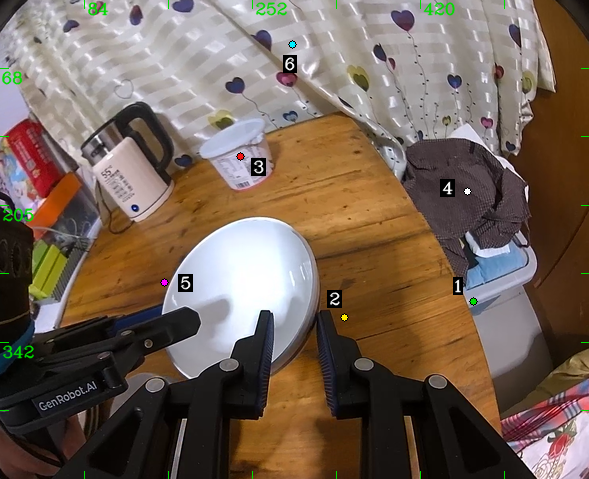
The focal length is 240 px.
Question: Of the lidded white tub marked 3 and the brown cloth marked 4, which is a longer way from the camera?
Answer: The brown cloth.

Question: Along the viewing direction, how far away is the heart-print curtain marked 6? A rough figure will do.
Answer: 37 cm.

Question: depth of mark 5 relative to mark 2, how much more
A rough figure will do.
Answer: 11 cm.

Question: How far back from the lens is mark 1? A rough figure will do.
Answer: 46 cm.

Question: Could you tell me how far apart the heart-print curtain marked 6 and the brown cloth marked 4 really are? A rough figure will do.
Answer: 49 cm.

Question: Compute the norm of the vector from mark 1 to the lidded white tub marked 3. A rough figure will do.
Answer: 59 cm.

